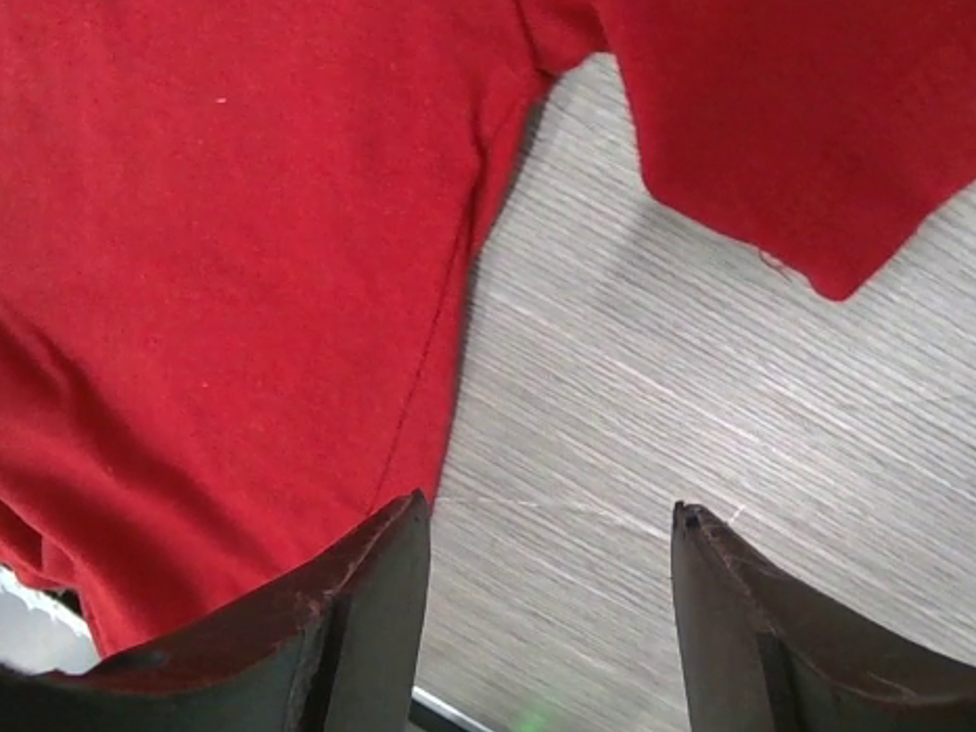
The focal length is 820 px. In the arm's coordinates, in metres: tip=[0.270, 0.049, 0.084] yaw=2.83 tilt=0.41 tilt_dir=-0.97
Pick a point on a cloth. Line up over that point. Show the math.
Cloth: pixel (203, 153)
Spot straight below the gripper: (645, 332)
Error right in the picture ≈ -0.121 m
Error up in the picture ≈ 0.033 m
Picture right, in the arm's axes = (cos(yaw), sin(yaw)) = (cos(2.83), sin(2.83)) = (-0.952, 0.307)
Picture up, in the arm's axes = (-sin(yaw), cos(yaw)) = (-0.307, -0.952)
Move = error right × picture right + error up × picture up = -0.121 × (-0.952, 0.307) + 0.033 × (-0.307, -0.952) = (0.105, -0.069) m
New position = tip + move = (0.270, 0.049) + (0.105, -0.069) = (0.375, -0.020) m
Distance to move = √(0.105² + (-0.069)²) = 0.126 m
Lined up before the move (within 0.02 m)? 0.126 ≥ 0.02, so no
